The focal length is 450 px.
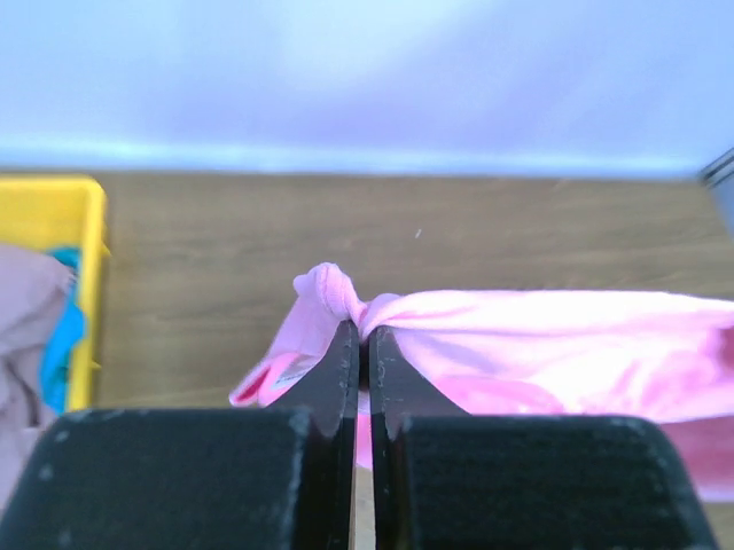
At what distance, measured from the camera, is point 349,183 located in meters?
0.589

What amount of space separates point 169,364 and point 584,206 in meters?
0.597

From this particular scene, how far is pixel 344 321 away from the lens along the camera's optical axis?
0.464 feet

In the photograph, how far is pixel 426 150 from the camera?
2.007 ft

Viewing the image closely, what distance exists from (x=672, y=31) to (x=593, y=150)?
205 mm

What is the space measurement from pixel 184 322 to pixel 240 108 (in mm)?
241

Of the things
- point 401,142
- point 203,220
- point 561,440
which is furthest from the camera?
point 401,142

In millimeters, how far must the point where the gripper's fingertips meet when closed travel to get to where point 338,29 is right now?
365

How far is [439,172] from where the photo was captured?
24.77 inches

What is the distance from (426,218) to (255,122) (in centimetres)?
24.4

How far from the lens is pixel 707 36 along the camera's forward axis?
499 millimetres

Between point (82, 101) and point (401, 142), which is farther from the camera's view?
point (401, 142)

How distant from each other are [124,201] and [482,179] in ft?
1.533

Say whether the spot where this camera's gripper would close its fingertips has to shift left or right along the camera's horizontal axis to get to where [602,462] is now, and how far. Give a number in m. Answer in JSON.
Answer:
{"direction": "right", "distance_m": 0.018}

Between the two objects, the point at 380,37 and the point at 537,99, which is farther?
the point at 537,99

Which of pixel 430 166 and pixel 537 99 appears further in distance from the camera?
pixel 430 166

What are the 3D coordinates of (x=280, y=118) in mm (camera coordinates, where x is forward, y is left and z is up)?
(514, 102, 178)

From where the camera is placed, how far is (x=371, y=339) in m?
0.125

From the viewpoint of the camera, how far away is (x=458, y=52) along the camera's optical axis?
0.466m

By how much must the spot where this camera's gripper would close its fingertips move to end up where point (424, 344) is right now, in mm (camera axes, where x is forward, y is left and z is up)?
(14, -23, -8)

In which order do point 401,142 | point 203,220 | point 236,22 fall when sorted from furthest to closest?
point 401,142 > point 203,220 > point 236,22

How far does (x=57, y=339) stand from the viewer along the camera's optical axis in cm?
37.2

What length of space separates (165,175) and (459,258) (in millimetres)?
378

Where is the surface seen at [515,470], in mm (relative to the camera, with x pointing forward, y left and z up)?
(31, -10, -14)

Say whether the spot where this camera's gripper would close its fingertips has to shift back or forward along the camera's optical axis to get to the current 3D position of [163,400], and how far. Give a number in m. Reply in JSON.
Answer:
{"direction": "forward", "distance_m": 0.283}

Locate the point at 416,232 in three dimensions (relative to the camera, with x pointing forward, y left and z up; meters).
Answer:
(0.579, -0.063, 0.053)

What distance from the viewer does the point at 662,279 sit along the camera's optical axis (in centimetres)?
62.9
